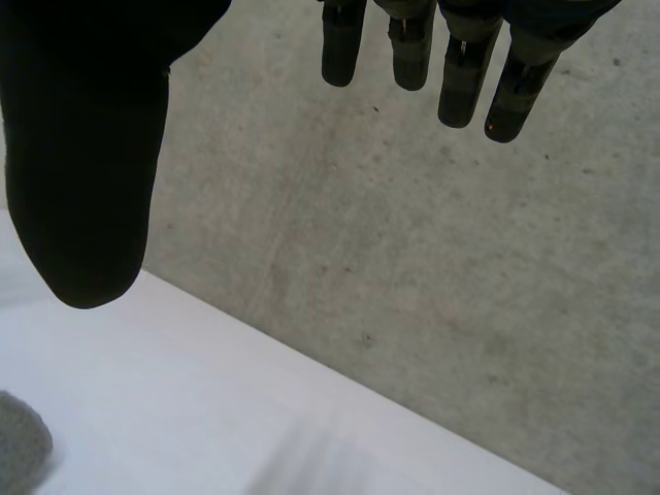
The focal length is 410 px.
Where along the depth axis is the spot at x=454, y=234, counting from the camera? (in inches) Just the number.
24.9
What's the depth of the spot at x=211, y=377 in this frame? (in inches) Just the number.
20.7
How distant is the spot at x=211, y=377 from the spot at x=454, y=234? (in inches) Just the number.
16.1
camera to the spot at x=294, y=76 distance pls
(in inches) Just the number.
27.0
